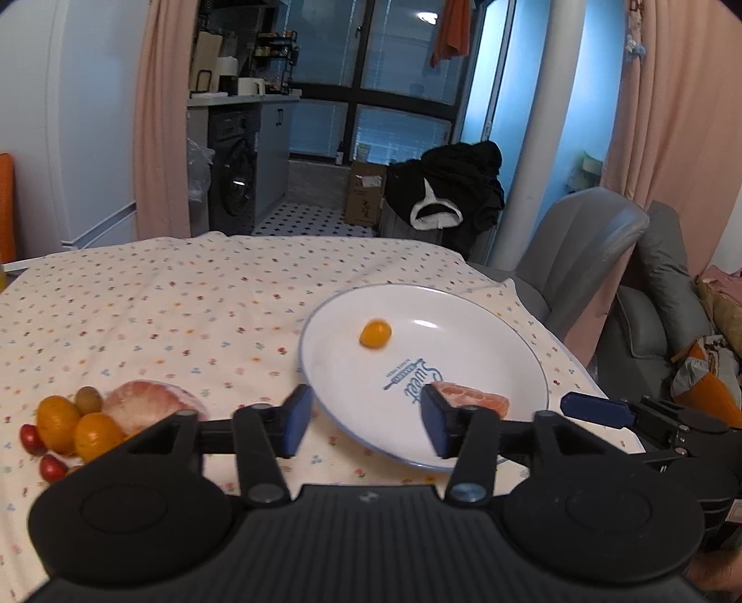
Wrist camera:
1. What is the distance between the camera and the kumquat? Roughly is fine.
30 cm
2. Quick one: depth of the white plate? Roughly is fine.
33 cm
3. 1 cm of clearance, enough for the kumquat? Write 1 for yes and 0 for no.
0
